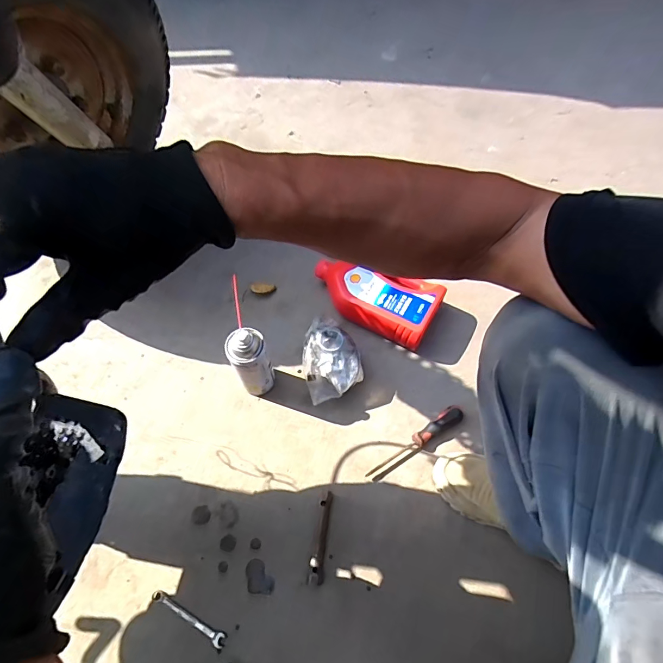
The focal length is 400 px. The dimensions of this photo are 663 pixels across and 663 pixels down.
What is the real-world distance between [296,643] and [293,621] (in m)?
0.027

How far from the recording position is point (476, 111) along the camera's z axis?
1.204 meters

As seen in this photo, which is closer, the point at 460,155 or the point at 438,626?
the point at 438,626

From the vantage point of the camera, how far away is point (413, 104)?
124.6 cm

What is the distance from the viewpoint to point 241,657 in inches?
21.86

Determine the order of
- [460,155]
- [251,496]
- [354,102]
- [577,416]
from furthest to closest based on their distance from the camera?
[354,102] → [460,155] → [251,496] → [577,416]

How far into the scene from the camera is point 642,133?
110.7 cm

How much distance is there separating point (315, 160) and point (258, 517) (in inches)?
22.90

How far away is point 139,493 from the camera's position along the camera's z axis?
66.8cm

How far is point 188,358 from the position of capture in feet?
2.620

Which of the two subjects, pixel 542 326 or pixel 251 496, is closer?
pixel 542 326

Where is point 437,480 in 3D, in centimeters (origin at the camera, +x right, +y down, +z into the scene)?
(18.0, 25.5, 66.4)

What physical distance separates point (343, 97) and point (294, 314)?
794 mm

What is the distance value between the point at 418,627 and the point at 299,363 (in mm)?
484

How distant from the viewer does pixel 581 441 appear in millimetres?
308

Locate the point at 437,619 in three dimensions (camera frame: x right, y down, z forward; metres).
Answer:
(0.164, 0.448, 0.591)

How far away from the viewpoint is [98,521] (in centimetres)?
35.0

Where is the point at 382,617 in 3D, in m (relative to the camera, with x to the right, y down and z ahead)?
(0.078, 0.442, 0.587)

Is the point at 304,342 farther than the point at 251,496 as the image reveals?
Yes

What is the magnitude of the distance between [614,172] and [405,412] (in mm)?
899

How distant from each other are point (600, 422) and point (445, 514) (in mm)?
439

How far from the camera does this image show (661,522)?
304 mm

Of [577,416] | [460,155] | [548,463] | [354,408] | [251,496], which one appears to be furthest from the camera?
[460,155]
